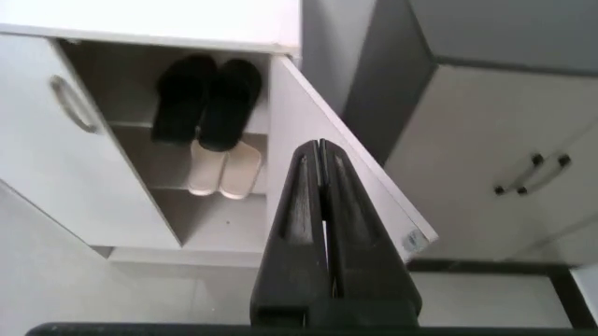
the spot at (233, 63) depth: 61 centimetres
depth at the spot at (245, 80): 59 centimetres
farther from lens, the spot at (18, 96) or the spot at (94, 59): the spot at (94, 59)
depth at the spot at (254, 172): 82 centimetres
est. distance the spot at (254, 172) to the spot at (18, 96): 49 centimetres
